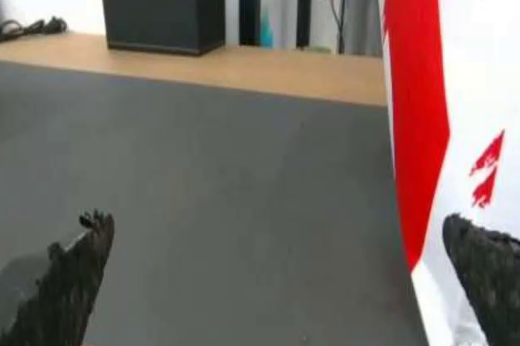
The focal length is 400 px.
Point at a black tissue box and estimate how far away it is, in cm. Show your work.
Pixel: (153, 15)
Edges: (104, 15), (224, 16)
Apparent size = sqrt((224 - 104)^2 + (16 - 15)^2) = 120 px
Physical size ≈ 22.9 cm
Distance from the camera = focal length * physical size / apparent size = 400 * 22.9 / 120 = 76.3 cm
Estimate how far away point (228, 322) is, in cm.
23.5
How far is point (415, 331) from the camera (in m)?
0.227
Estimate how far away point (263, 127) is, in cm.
46.1
